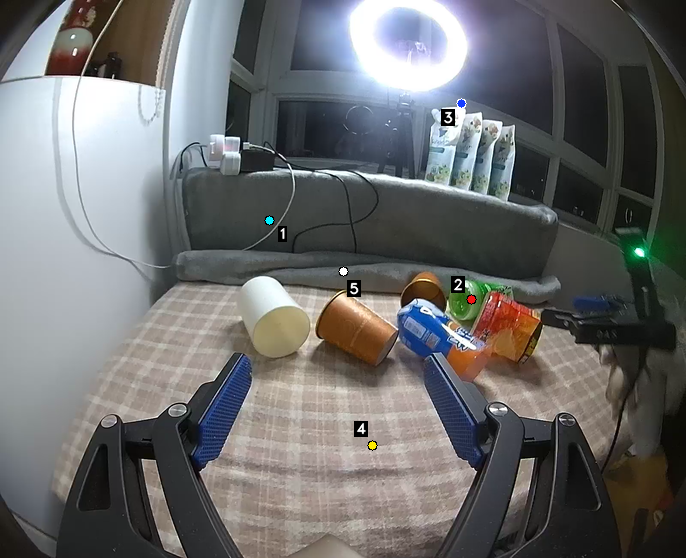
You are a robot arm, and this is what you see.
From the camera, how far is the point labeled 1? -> That's 467 mm.
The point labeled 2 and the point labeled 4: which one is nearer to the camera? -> The point labeled 4 is closer to the camera.
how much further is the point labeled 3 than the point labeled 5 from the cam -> By about 506 mm.
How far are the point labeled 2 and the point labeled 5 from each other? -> approx 223 mm
